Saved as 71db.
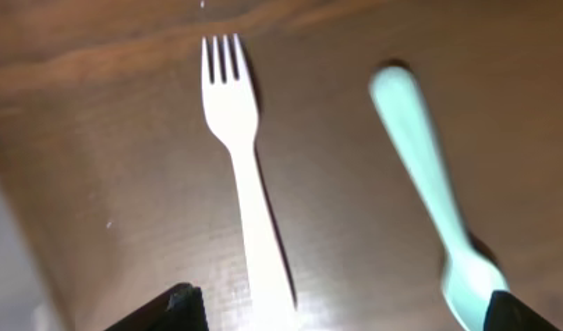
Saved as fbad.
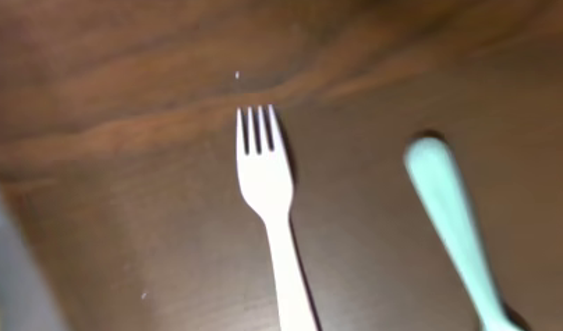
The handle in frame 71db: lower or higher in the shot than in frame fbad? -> higher
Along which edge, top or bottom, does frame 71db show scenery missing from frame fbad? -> bottom
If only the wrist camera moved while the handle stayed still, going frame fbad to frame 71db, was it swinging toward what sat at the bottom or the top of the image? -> the bottom
